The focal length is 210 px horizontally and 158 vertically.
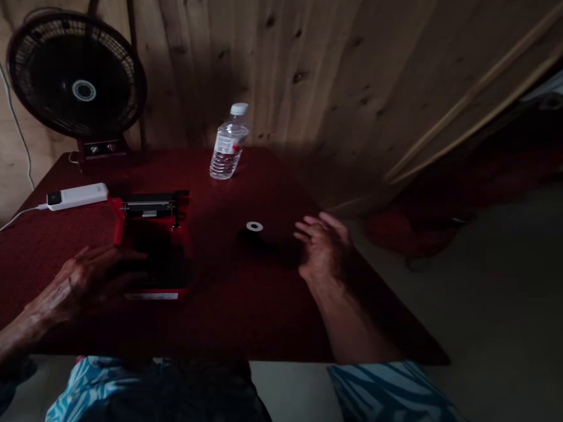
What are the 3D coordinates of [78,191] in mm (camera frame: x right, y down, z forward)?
(-430, -65, 339)

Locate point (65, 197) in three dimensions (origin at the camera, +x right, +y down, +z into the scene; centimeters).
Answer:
(-44.8, -4.7, 31.7)

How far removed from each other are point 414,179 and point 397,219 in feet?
0.934

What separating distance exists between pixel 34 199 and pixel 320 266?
2.077ft

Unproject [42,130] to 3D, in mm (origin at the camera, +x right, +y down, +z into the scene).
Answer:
(-818, -429, 477)

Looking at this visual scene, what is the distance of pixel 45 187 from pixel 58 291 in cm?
48.4

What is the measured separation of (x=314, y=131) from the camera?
105.1cm

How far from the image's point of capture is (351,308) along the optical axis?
0.353 metres

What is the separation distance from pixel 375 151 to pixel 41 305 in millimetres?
1396

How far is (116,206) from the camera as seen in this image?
0.231 meters

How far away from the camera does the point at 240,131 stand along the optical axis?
0.483m

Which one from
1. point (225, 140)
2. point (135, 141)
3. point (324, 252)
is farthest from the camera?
point (135, 141)

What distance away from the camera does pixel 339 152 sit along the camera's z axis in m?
1.198

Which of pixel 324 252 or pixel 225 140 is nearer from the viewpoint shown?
pixel 324 252

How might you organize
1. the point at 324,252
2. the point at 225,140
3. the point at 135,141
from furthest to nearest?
the point at 135,141, the point at 225,140, the point at 324,252

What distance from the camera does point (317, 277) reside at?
1.225ft

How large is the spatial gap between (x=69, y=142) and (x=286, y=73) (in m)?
0.841

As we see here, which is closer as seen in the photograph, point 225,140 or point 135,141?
point 225,140

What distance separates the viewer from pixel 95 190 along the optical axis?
364mm

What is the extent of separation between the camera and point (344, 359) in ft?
1.080

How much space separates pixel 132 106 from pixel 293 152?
2.379ft

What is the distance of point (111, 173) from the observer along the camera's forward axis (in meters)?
0.462
